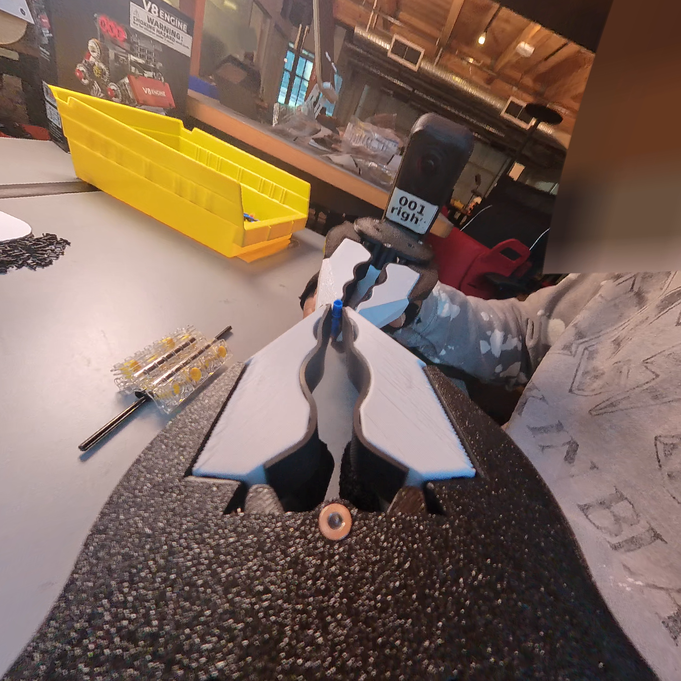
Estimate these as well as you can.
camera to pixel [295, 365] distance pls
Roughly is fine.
From where the picture was taken, pixel [295, 365] is about 4in away.
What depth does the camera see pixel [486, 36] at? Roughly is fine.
Pixel [486, 36] has a depth from the camera of 178in.
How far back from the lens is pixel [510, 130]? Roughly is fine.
The distance from the camera to pixel [510, 130] is 196in.
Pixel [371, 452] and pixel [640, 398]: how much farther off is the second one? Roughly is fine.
Pixel [640, 398] is farther from the camera than pixel [371, 452] by 5in.
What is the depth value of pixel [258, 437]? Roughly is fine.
In camera coordinates, pixel [258, 437] has a depth of 3in.
